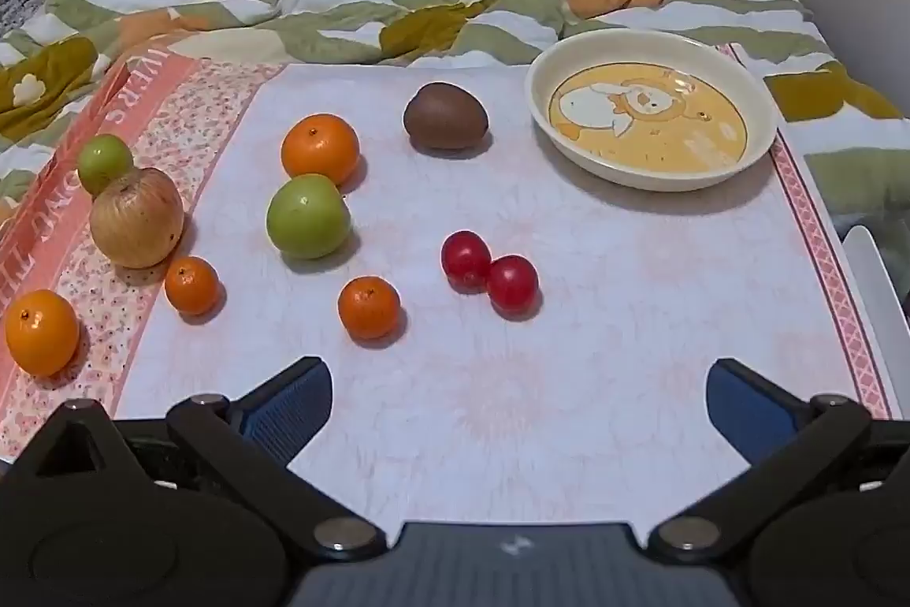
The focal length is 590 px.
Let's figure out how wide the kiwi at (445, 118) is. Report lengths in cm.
6.5 centimetres
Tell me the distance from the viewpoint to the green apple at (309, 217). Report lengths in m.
0.350 metres
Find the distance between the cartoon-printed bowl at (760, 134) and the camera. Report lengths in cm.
43.5 centimetres
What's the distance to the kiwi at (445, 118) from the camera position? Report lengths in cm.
43.1 centimetres
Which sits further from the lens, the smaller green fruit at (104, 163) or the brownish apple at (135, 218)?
the smaller green fruit
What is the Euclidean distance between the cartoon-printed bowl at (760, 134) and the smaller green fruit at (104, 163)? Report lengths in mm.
534 millimetres
